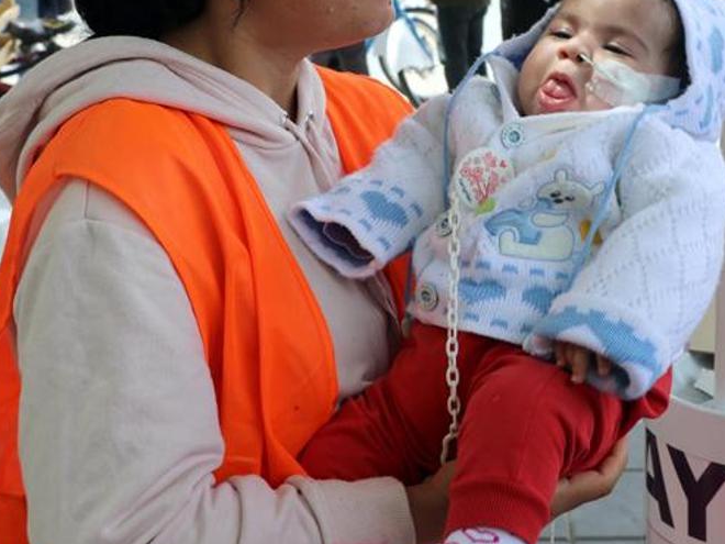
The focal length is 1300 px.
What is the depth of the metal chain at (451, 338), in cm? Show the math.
Opposite edges: (456, 183), (447, 461)
Physical span ≈ 34.8 cm
Apparent span = √((456 - 447)² + (461 - 183)²) = 278 px
Distance from the camera = focal length × physical span / apparent span = 1300 × 34.8 / 278 = 162.7 cm
